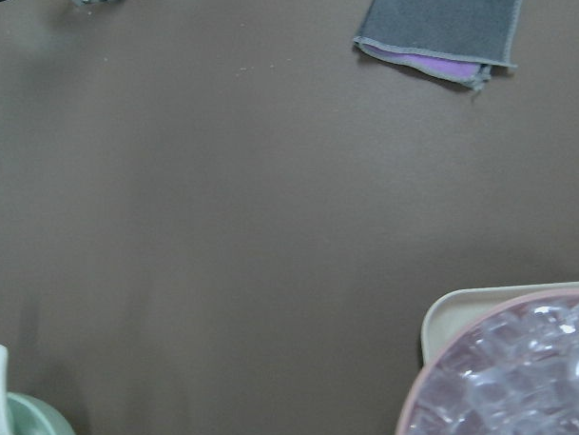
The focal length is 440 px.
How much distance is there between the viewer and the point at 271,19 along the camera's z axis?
42.6cm

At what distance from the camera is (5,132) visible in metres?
0.440

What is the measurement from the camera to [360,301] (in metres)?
0.347

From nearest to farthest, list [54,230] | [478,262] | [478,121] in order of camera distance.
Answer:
1. [478,262]
2. [478,121]
3. [54,230]

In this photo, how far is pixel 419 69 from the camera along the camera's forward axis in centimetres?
38.3

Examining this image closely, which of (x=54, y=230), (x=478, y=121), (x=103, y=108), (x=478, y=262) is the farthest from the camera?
(x=103, y=108)

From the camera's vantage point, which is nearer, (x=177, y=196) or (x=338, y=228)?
(x=338, y=228)

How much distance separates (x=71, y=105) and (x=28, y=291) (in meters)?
0.183

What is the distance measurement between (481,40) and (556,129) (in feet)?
0.325

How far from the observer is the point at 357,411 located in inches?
12.87

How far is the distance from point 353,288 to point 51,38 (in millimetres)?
403

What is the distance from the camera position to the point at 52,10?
0.471 meters

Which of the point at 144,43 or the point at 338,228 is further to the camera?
the point at 144,43

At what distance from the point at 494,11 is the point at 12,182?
471 millimetres

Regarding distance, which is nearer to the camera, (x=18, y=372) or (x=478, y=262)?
(x=478, y=262)

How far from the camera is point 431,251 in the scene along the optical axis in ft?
1.142

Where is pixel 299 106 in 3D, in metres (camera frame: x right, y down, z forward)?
(0.010, -0.101, 0.398)

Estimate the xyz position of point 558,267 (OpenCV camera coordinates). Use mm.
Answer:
(204, 38, 330)

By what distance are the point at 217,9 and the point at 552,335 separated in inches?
15.77

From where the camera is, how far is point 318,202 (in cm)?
37.3

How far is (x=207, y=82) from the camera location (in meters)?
0.419

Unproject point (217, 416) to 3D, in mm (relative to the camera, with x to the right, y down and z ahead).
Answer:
(-56, 154, 342)

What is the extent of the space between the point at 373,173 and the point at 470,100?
10.5 cm
